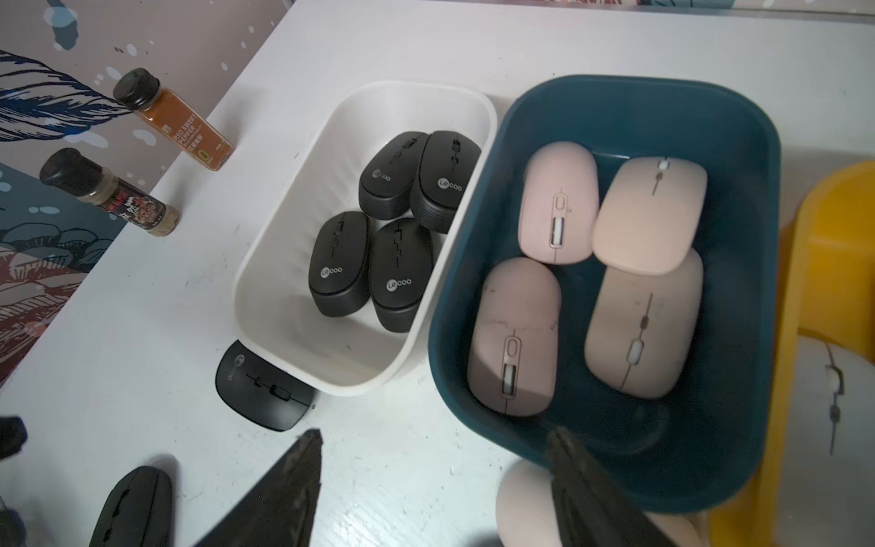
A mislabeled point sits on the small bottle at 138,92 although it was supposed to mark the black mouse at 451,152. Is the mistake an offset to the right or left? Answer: left
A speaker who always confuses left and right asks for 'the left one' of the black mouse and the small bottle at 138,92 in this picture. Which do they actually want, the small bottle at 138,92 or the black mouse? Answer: the black mouse
